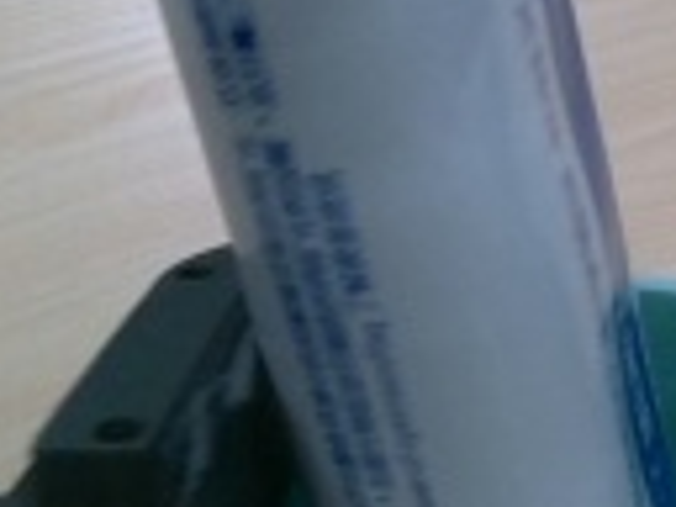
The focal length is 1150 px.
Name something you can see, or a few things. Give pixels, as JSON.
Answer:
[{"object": "tube", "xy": [419, 219]}]

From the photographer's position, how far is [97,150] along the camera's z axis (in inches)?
10.71

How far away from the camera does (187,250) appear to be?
9.97 inches

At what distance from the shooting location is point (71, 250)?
0.830ft

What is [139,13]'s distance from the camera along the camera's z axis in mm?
303
